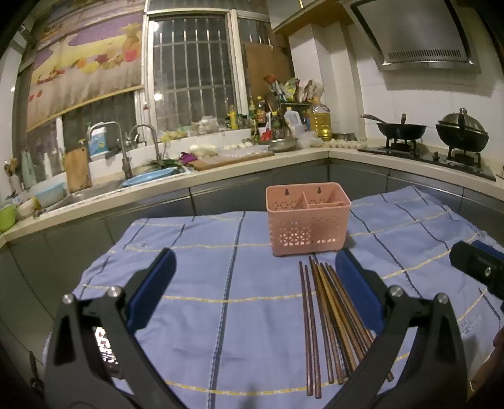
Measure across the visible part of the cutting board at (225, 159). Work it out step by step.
True span ≈ 39.0 cm
Edge pixels: (192, 166), (271, 151)
Span in the image = √((271 − 192)² + (166 − 151)²) = 80 px
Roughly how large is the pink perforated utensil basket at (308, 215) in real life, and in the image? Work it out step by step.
True span ≈ 14.9 cm
Edge pixels: (306, 183), (313, 252)
Span in the image = √((313 − 306)² + (252 − 183)²) = 69 px
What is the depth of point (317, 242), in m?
0.368
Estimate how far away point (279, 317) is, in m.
0.245
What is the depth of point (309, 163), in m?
0.965
